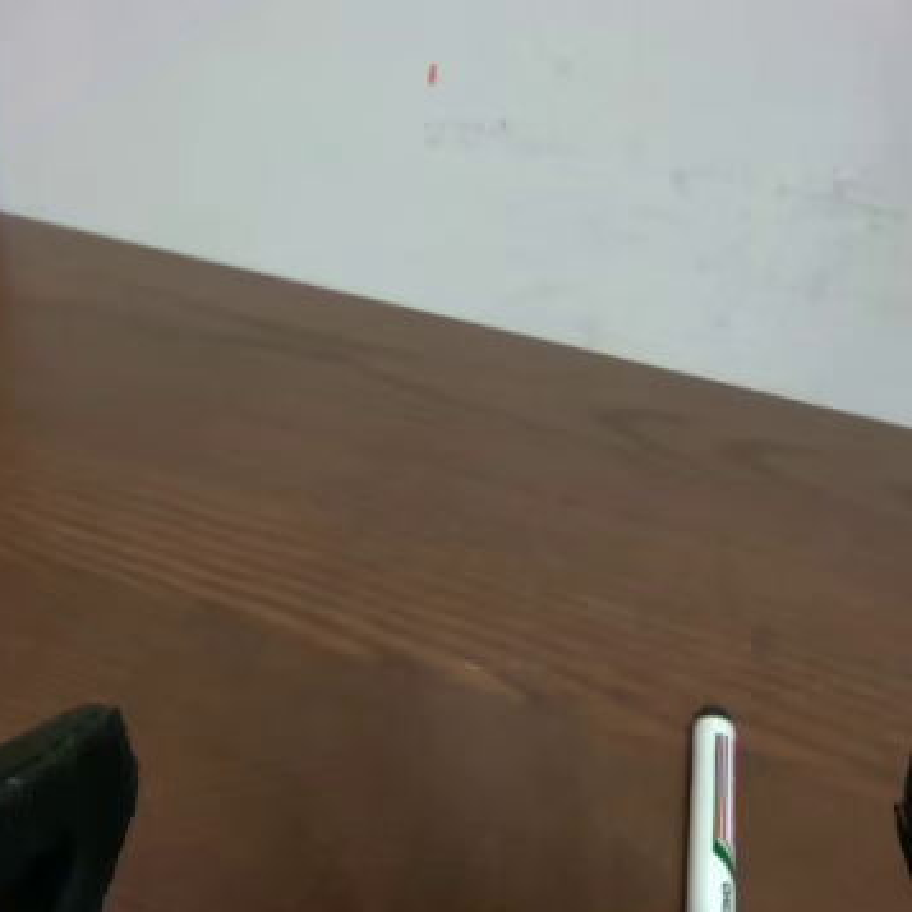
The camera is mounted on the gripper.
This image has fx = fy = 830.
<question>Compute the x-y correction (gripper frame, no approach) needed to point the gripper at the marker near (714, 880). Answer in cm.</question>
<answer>Move the gripper 6.3cm right and 15.6cm down.</answer>
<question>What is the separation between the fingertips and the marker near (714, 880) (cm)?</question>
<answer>Around 19.7cm to the marker near (714, 880).</answer>
